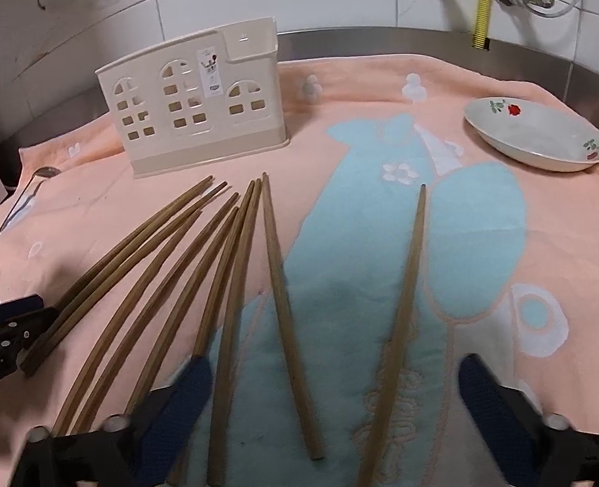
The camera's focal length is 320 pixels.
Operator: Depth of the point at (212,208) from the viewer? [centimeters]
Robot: 26.5 centimeters
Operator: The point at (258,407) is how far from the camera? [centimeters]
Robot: 13.8 centimeters
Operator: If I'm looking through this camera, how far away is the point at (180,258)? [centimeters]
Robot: 21.3 centimeters
